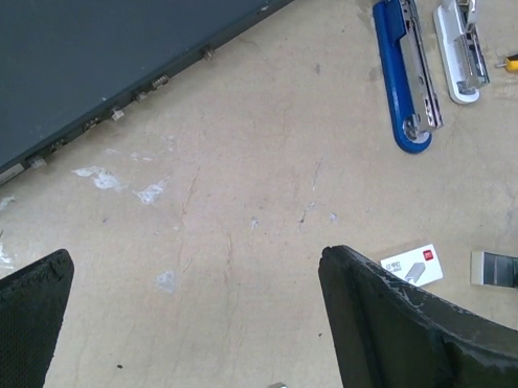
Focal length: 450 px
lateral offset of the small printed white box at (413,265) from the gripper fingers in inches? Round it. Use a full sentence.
Relative to the jaws, the side-to-side position of the small printed white box is 7 inches to the right.
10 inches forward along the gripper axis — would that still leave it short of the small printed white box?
No
